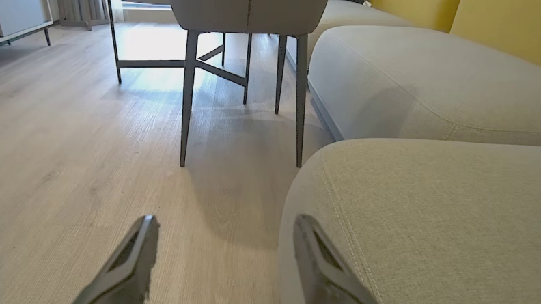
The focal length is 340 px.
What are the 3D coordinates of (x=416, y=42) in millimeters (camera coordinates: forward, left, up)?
(1207, -475, 361)

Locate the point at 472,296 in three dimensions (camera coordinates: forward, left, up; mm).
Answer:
(271, -152, -110)

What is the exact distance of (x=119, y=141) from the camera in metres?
1.195

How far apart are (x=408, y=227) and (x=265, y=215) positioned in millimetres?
577

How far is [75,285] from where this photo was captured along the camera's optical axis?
0.631 meters

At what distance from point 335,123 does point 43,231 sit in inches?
37.79

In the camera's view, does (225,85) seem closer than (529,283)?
No

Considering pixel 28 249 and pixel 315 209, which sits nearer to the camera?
pixel 315 209

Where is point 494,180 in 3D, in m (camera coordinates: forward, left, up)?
(0.414, -0.250, -0.033)

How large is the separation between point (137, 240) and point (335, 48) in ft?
4.471

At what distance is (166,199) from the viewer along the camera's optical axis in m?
0.918

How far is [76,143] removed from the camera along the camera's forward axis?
1.162 m

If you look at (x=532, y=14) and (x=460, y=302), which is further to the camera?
(x=532, y=14)

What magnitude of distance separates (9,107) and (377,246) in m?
1.706

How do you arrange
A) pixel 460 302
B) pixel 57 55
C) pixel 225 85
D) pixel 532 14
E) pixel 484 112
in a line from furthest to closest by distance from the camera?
1. pixel 57 55
2. pixel 225 85
3. pixel 532 14
4. pixel 484 112
5. pixel 460 302

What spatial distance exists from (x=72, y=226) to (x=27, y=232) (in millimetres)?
107

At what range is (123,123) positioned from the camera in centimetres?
132.6

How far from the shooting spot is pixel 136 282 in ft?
0.264

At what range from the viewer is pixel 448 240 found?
1.065 feet

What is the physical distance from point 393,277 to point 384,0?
2.435 meters

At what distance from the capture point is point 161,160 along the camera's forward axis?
1.102 meters

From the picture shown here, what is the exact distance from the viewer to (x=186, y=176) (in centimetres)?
102.3

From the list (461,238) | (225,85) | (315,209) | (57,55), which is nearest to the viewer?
(461,238)
